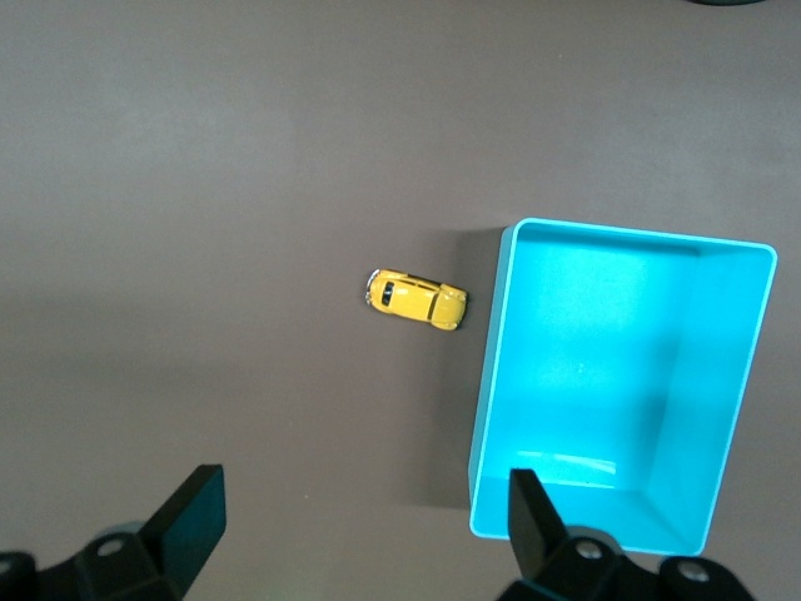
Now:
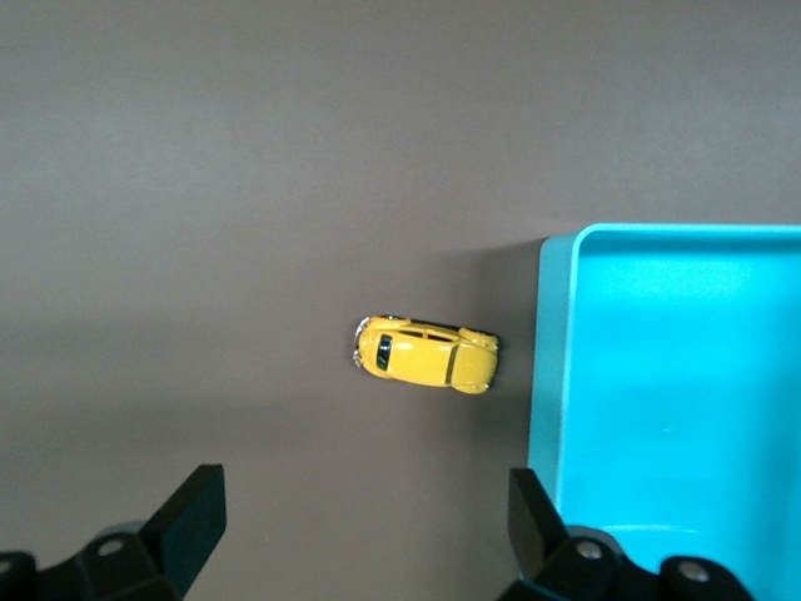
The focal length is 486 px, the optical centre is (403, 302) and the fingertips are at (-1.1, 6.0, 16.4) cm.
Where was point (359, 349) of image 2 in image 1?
[370, 291]
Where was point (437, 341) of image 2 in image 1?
[424, 289]
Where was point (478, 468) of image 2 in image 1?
[446, 385]
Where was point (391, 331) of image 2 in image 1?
[393, 279]
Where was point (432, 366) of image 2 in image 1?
[419, 306]
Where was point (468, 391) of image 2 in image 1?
[443, 327]
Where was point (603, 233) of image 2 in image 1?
[538, 225]
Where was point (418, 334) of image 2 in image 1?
[412, 283]
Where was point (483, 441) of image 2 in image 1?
[450, 366]
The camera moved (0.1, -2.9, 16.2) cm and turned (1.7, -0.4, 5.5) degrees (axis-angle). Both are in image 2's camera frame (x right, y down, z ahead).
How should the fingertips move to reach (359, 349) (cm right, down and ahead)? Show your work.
In image 1: (370, 291)
Lens distortion: small
Without the rotation = (370, 291) rotated by (-1.7, 0.4, -5.5) degrees = (373, 308)
Disparity in y = 308 - 349 = -41 px
Pixels from centre = 308 - 302 = 6 px
Depth = (focal length · move down - pixels from centre · move ahead) / disparity = (486 · (-2.9) - 6 · 16.2) / (-41) = (-1409.4 - 97.2) / (-41) = -1506.6 / (-41) = 36.7 cm
Right of the camera = (x - centre x) · depth / focal length = (359 - 403) · 36.7 / 486 = -3.3 cm
Down from the camera = (y - centre y) · depth / focal length = (349 - 302) · 36.7 / 486 = 3.5 cm
From the fingertips = (right, down, depth) - fingertips = (-3.3, 3.5, 36.7) - (-1.1, 6.0, 16.4) = (-2.2, -2.5, 20.3) cm
Between the fingers? no
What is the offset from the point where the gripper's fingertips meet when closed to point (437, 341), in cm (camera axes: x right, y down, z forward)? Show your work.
In image 1: (424, 289)
Lens distortion: small
Without the rotation = (424, 289) rotated by (-1.7, 0.4, -5.5) degrees = (427, 301)
Disparity in y = 301 - 341 = -40 px
Pixels from centre = 301 - 302 = -1 px
Depth = (focal length · move down - pixels from centre · move ahead) / disparity = (486 · (-2.9) - (-1) · 16.2) / (-40) = (-1409.4 - (-16.2)) / (-40) = -1393.2 / (-40) = 34.8 cm
Right of the camera = (x - centre x) · depth / focal length = (437 - 403) · 34.8 / 486 = 2.4 cm
Down from the camera = (y - centre y) · depth / focal length = (341 - 302) · 34.8 / 486 = 2.8 cm
From the fingertips = (right, down, depth) - fingertips = (2.4, 2.8, 34.8) - (-1.1, 6.0, 16.4) = (3.5, -3.2, 18.4) cm
Between the fingers? no
